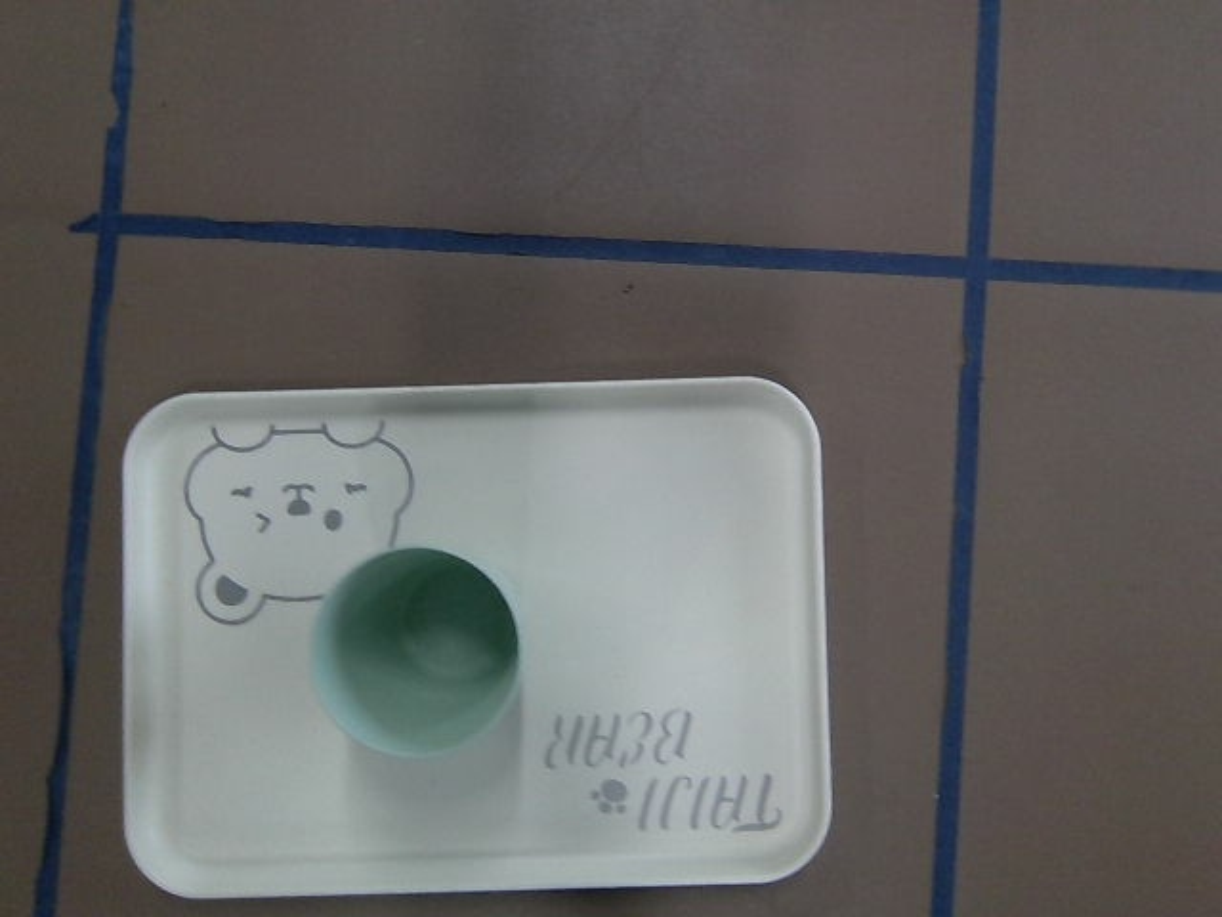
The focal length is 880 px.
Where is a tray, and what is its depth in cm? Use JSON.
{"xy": [642, 516], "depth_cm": 39.9}
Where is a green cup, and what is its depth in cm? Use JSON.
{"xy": [413, 631], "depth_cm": 39.6}
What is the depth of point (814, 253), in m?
0.41
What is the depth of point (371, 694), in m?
0.35
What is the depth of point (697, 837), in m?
0.39
